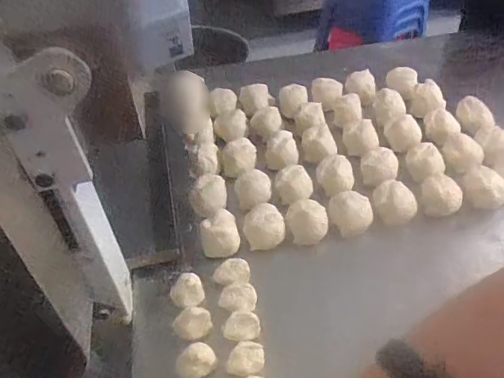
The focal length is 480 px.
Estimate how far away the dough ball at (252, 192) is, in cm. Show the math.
Opposite edges: (236, 196), (270, 180)
True size ≈ 4.8 cm
Size in pixels = √((270 - 236)² + (196 - 180)²) = 38 px
Distance = focal length × true size / size in pixels = 480 × 4.8 / 38 = 60.6 cm
